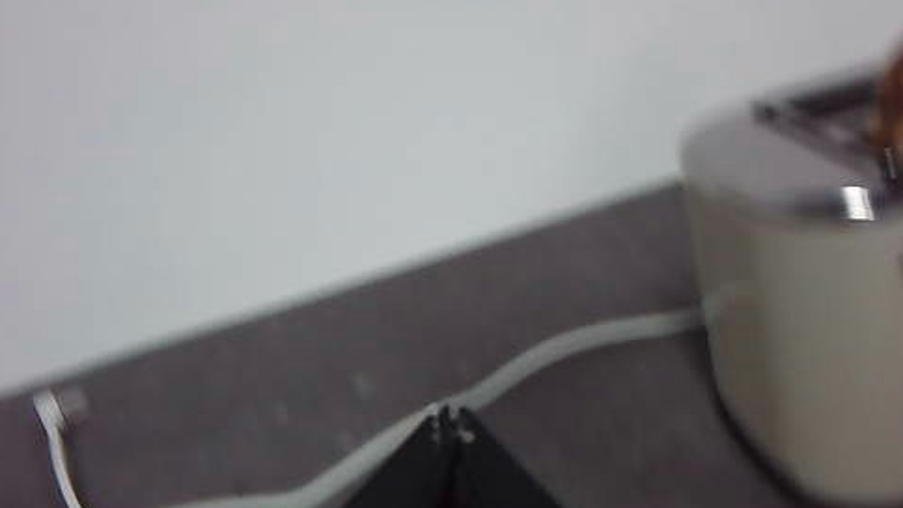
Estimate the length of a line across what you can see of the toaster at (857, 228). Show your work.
Physical size ≈ 22.0 cm
Edge pixels: (857, 73), (857, 507)
Size in pixels = 507 - 73 = 434 px
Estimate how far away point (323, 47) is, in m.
0.741
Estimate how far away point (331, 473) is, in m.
0.562
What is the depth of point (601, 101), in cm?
81.6
